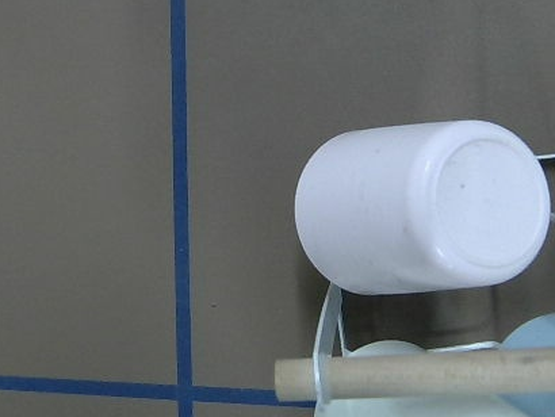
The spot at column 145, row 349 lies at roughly 40.8cm from the camera.
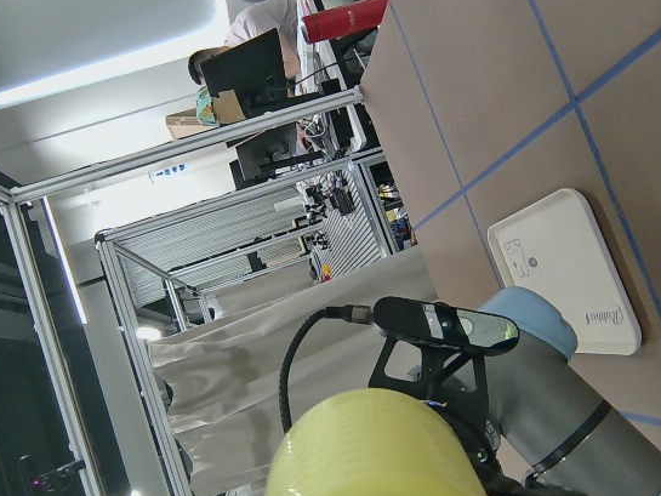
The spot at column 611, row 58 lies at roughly 56.8cm from the camera.
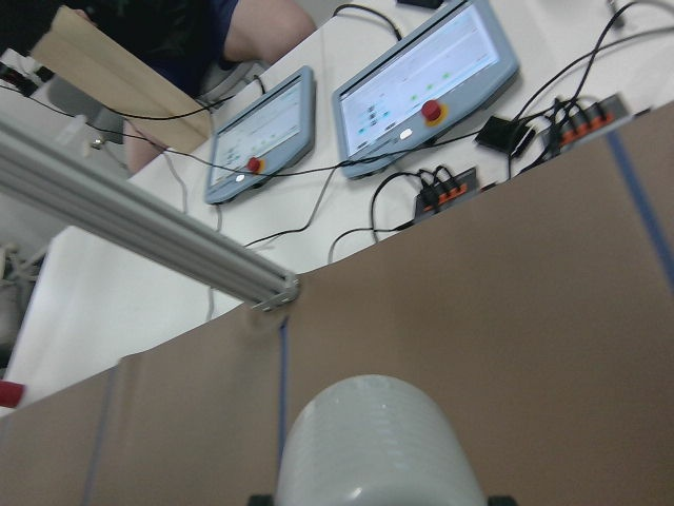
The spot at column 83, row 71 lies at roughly 102.7cm from the camera.
